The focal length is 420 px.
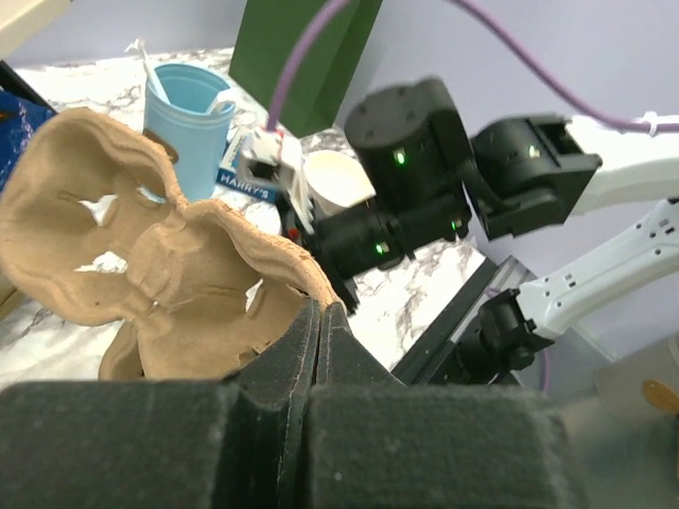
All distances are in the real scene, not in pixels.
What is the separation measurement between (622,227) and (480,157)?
0.531 metres

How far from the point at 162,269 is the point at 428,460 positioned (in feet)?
0.628

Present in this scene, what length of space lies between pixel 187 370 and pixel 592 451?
650 mm

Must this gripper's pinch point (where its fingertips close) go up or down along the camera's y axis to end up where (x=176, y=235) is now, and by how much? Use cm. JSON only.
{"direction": "up", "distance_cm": 3.0}

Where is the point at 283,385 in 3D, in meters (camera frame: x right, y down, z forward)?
(-0.011, 0.023, 0.076)

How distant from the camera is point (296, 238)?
0.310 m

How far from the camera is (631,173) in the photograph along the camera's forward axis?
29.4cm

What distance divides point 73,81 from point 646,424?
3.532ft

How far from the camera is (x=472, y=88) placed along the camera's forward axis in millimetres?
728

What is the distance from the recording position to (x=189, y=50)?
0.838 meters

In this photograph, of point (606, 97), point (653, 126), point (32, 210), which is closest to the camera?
point (32, 210)

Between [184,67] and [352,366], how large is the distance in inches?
21.85

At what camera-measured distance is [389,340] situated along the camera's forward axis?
1.940ft

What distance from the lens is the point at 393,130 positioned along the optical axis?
0.251 m

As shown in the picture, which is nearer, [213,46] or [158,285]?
[158,285]

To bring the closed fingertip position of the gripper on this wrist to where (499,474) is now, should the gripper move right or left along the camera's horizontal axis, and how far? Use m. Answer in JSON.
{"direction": "right", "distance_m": 0.018}

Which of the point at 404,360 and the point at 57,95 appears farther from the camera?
the point at 57,95

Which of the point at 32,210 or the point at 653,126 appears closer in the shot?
the point at 32,210

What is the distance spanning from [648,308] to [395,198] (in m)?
0.654

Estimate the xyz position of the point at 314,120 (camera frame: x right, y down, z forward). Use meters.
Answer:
(-0.053, -0.266, 0.792)

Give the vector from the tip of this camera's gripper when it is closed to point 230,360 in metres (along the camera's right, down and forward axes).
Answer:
(-0.047, 0.030, 0.050)

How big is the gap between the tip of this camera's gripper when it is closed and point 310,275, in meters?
0.015

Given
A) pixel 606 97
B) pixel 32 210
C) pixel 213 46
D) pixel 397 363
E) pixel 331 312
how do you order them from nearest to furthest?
pixel 331 312, pixel 32 210, pixel 397 363, pixel 606 97, pixel 213 46

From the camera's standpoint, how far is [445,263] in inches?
29.38

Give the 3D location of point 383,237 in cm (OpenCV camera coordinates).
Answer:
(3.1, -1.7, 31.5)

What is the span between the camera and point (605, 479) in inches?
23.08

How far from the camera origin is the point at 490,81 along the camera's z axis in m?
0.707
